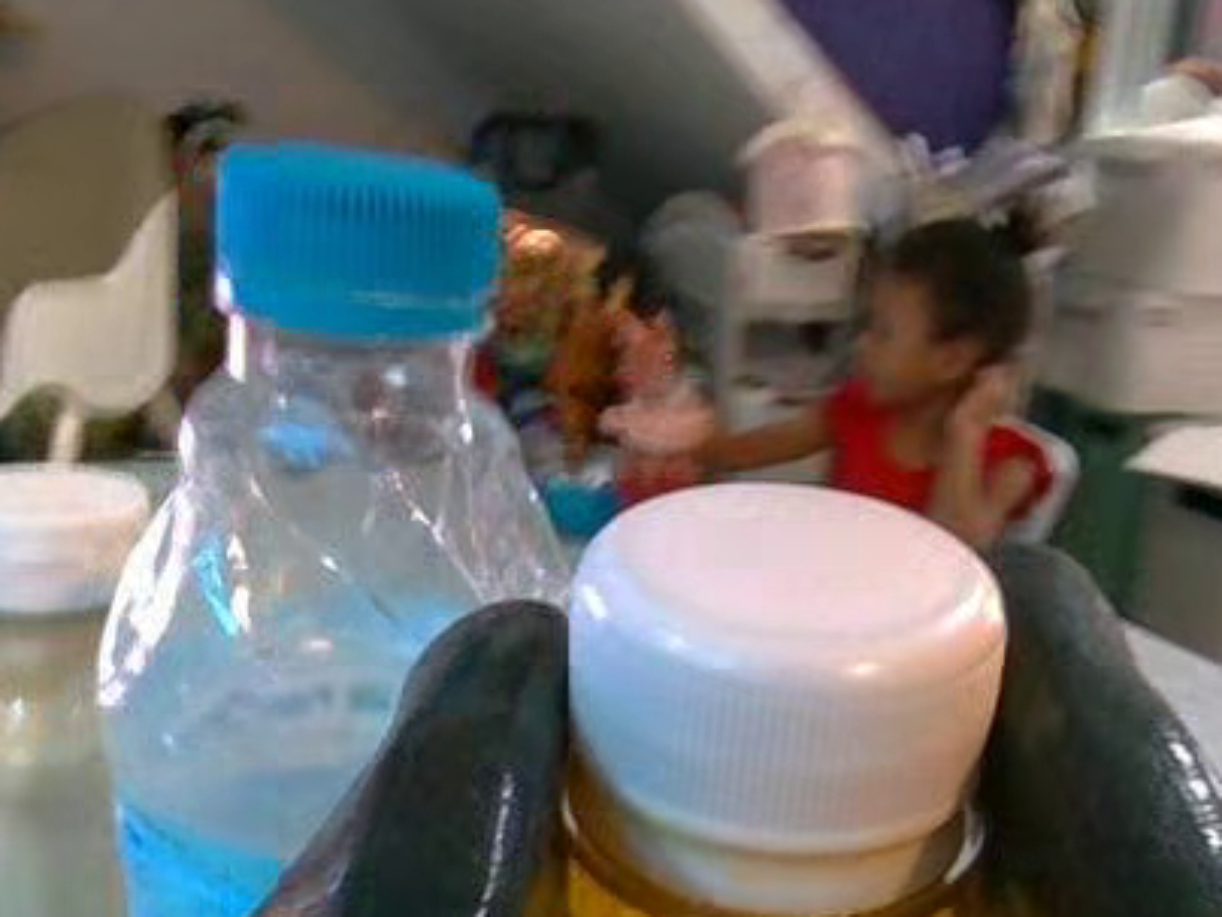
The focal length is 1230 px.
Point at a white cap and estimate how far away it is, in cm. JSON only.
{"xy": [787, 682], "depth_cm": 7.1}
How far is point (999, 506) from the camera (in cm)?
130.0
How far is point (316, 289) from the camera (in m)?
0.137
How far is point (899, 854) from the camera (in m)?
0.077
